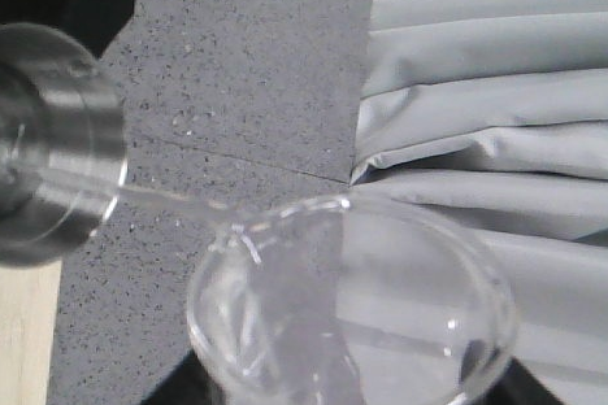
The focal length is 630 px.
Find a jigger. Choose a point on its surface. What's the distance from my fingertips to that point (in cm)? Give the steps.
Where the fingertips would meet: pixel (358, 389), depth ≈ 11.7 cm
Jigger: pixel (20, 139), depth ≈ 13.0 cm
Ahead = object depth - fingertip depth = 13.0 - 11.7 = 1.3 cm
Right of the fingertips ≈ -6.8 cm
Down from the fingertips ≈ -4.8 cm
Distance = √(ahead² + right² + down²) = √(1.3² + (-6.8)² + (-4.8)²) = 8.4 cm
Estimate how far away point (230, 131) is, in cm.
44.2
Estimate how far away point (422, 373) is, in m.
0.13
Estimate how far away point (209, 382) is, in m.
0.10
